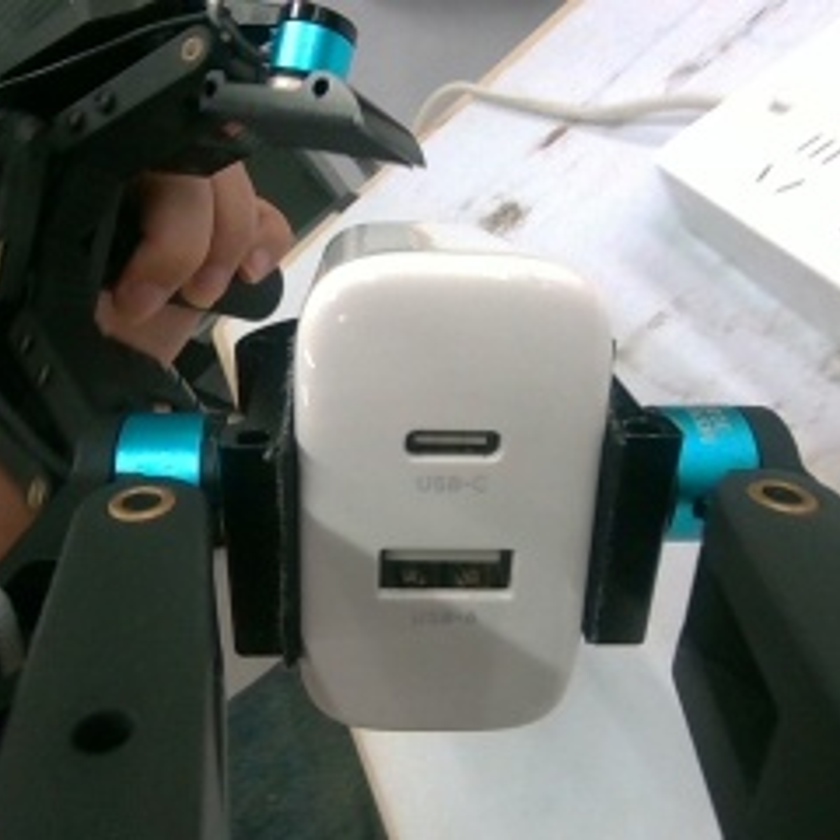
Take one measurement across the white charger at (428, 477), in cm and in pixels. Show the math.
Real size ≈ 3.5 cm
Edges: (299, 477), (596, 477)
Apparent size = 596 − 299 = 297 px
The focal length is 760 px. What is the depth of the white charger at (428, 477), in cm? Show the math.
Distance from the camera = focal length × real size / apparent size = 760 × 3.5 / 297 = 9.0 cm
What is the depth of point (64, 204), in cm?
18.5
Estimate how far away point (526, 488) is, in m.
0.09
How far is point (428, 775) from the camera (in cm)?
20.5
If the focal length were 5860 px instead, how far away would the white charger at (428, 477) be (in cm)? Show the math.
Distance from the camera = focal length × real size / apparent size = 5860 × 3.5 / 297 = 69.1 cm
